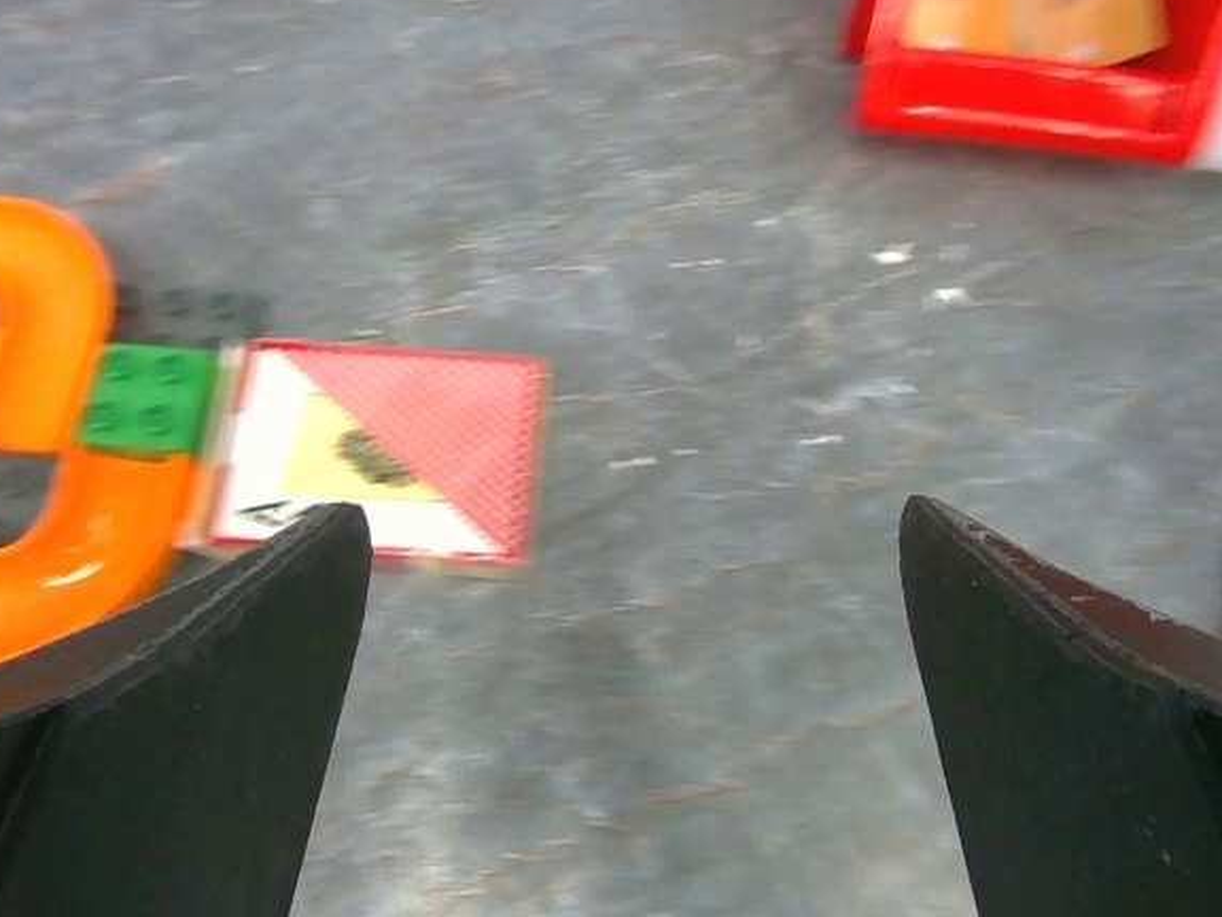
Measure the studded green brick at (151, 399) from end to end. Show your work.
True span ≈ 3.4 cm
Edges: (92, 390), (209, 408)
Span in the image = √((209 − 92)² + (408 − 390)²) = 118 px
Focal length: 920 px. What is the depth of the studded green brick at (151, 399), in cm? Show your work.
Depth = focal length × true span ÷ span in the image = 920 × 3.4 ÷ 118 = 26.5 cm
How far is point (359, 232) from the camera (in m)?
0.320
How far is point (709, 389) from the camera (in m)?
0.302
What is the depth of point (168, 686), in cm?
8.6
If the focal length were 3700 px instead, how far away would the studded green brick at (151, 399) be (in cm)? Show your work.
Depth = focal length × true span ÷ span in the image = 3700 × 3.4 ÷ 118 = 106.6 cm
